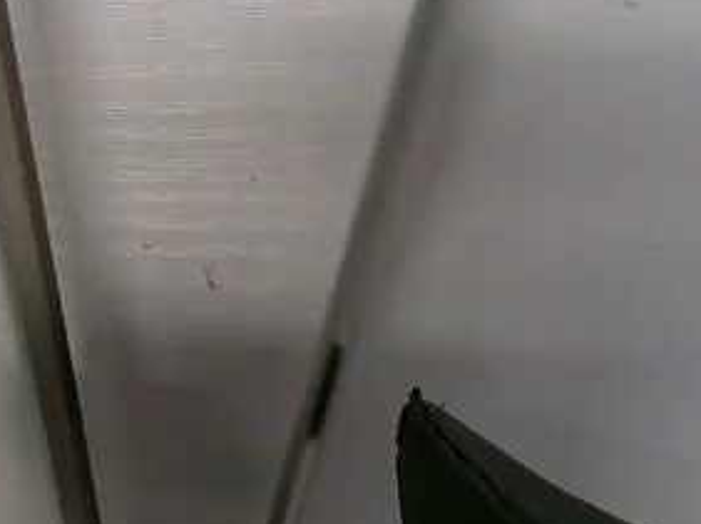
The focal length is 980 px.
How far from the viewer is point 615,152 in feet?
0.510

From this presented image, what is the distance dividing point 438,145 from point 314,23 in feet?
0.087

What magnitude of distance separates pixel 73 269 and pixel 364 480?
0.062 meters

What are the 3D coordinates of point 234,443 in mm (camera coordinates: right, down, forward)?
(-20, 32, 168)

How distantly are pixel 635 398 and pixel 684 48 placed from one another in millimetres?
56

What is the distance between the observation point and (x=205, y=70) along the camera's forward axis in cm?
15.1

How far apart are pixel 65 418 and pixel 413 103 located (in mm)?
80

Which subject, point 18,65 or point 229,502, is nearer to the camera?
point 18,65

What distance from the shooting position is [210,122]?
154mm

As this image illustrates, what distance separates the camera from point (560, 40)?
0.496 feet

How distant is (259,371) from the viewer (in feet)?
0.540

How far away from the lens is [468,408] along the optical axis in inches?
6.56

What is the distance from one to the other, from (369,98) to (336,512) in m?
0.072

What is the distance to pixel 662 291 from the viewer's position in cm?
16.1

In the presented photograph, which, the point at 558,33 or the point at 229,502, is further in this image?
the point at 229,502

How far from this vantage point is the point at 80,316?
161 mm

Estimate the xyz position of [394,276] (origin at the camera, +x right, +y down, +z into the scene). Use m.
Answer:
(0.007, 0.003, 0.160)

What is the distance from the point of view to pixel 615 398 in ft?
0.546

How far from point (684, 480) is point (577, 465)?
0.75 inches

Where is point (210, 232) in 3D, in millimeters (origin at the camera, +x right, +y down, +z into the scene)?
(-23, -5, 158)
